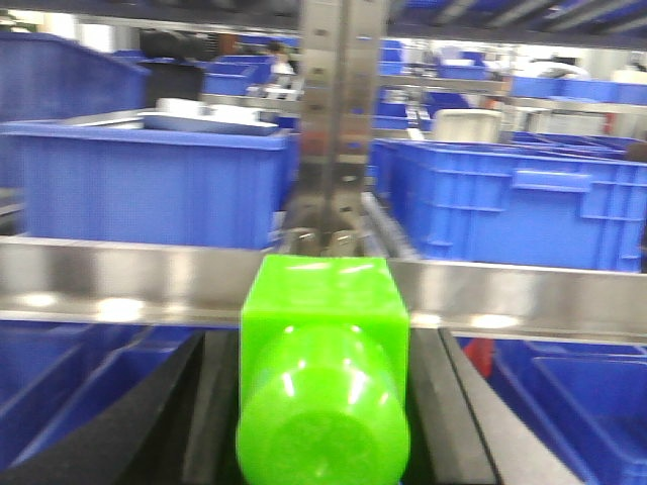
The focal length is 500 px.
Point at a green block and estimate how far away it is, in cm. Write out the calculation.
Position in the image: (324, 323)
Endpoints: (240, 369), (406, 369)
Apparent span = 406 − 240 = 166 px
Actual span ≈ 3.1 cm
Depth = focal length × actual span ÷ apparent span = 500 × 3.1 ÷ 166 = 9.3 cm
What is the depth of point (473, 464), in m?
0.07
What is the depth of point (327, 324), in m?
0.09
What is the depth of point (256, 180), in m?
0.64
